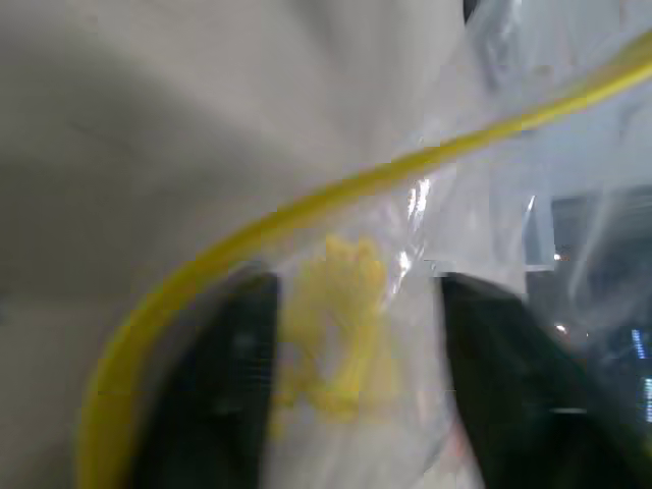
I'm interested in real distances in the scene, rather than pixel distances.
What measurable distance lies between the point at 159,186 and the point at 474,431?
77 mm

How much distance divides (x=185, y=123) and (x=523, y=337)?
0.079 m

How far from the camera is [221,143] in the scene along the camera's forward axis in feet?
0.312

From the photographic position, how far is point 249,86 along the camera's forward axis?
10.5 centimetres

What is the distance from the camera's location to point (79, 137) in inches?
2.82

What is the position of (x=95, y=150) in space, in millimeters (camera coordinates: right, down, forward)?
(-42, -17, 74)

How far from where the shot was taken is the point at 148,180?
0.080 meters

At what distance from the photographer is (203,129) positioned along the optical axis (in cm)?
9.1

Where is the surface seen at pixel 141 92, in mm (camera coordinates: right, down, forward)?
(-37, -31, 81)

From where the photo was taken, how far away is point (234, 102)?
3.94 inches

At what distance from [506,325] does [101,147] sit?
81mm

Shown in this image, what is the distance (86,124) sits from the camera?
0.238 ft

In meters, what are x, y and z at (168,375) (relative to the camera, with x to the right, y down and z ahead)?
(-0.025, 0.021, 0.065)

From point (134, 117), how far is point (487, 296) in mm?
79

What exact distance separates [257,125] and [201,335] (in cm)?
6.0

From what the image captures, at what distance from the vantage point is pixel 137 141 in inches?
3.13

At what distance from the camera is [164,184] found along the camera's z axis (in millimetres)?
83
